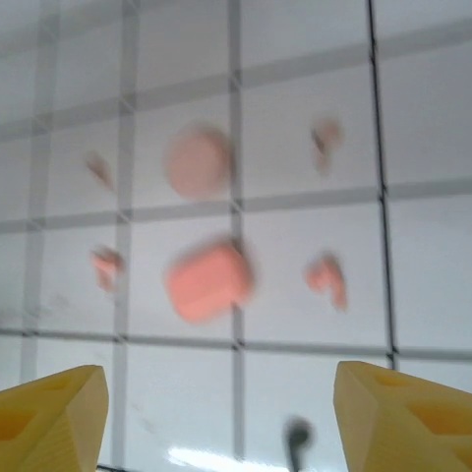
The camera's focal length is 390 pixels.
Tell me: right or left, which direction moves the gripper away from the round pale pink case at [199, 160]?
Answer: right
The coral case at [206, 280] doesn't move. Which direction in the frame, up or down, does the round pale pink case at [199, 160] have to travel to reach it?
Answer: down
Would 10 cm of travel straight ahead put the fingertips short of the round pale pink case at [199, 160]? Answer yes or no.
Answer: yes
